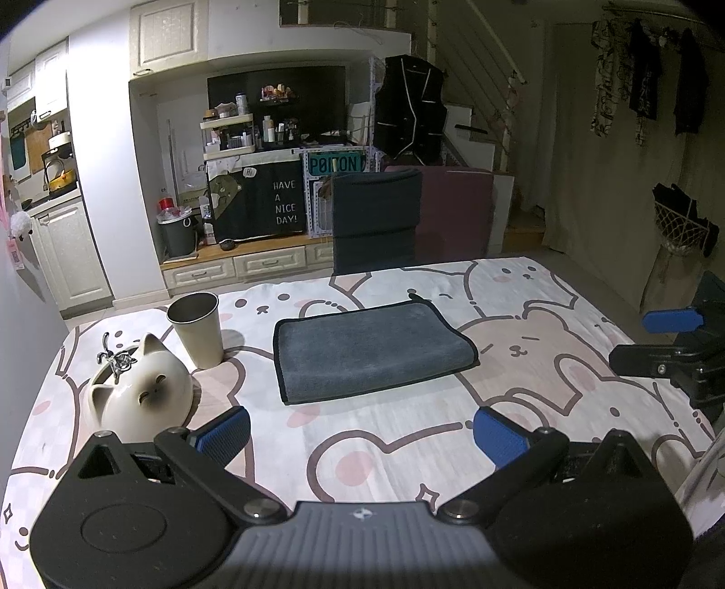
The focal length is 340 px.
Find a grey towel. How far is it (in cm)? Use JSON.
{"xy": [369, 349], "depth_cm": 53.5}
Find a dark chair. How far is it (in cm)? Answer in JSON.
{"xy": [376, 218], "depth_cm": 132.0}
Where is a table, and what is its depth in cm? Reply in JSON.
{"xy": [521, 363], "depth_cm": 52.8}
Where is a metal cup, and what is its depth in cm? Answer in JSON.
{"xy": [196, 329], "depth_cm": 45.0}
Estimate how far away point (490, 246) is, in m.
2.611
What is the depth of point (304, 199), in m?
2.090
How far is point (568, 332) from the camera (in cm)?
59.3
